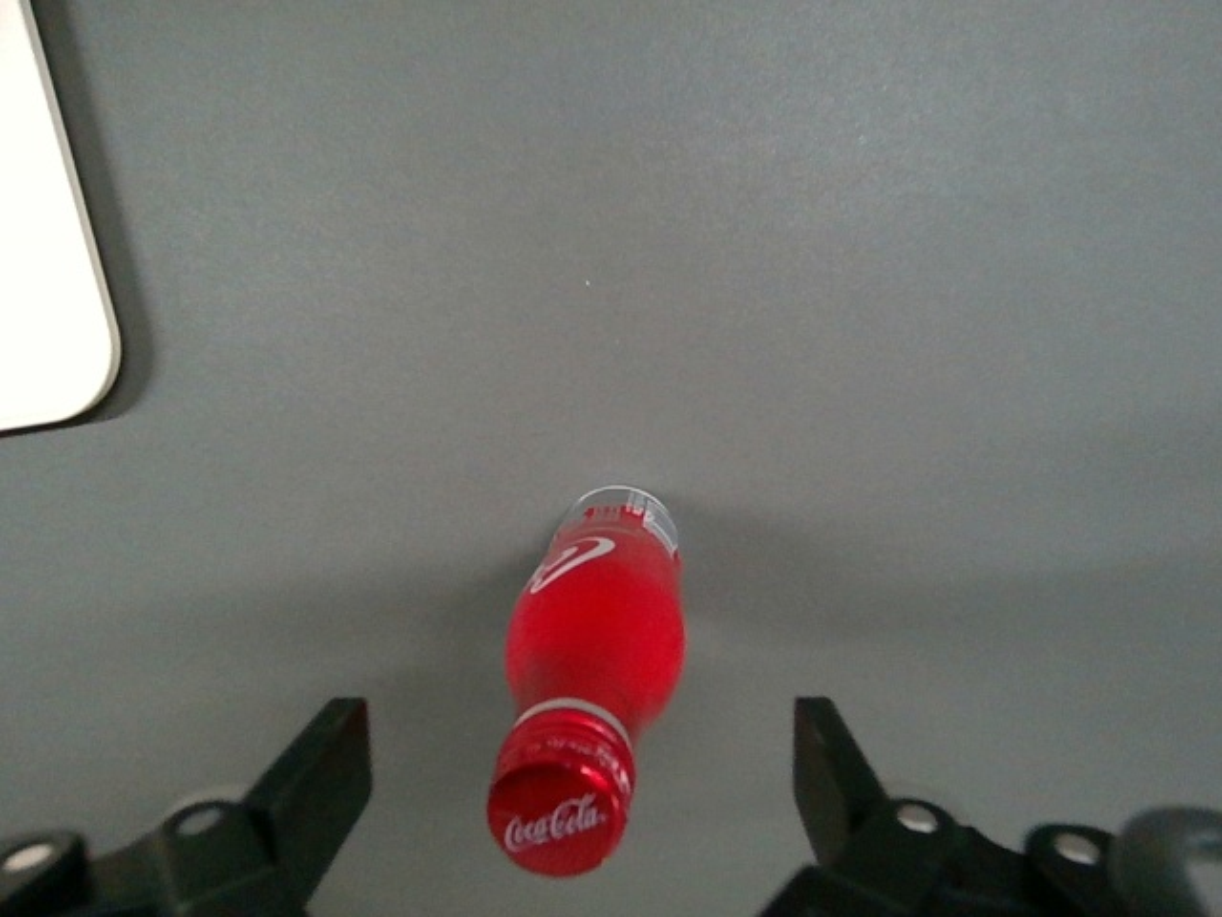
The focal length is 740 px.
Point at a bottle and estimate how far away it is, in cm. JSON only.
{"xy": [596, 625], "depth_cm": 17.4}
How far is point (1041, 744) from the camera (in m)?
0.318
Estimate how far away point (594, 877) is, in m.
0.338
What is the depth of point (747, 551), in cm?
30.9
